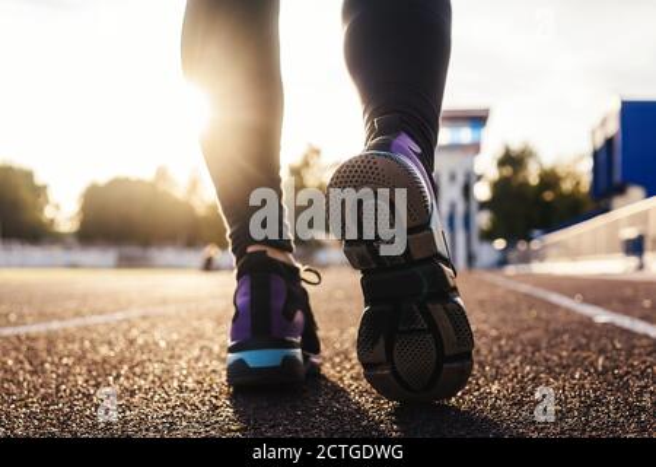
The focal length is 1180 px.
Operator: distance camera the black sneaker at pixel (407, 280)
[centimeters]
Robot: About 107.4 centimetres.
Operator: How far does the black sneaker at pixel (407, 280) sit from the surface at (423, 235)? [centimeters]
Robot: About 4.5 centimetres.
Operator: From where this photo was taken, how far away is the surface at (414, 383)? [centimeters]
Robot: About 106.7 centimetres.
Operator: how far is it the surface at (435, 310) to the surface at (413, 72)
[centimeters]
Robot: About 28.0 centimetres.
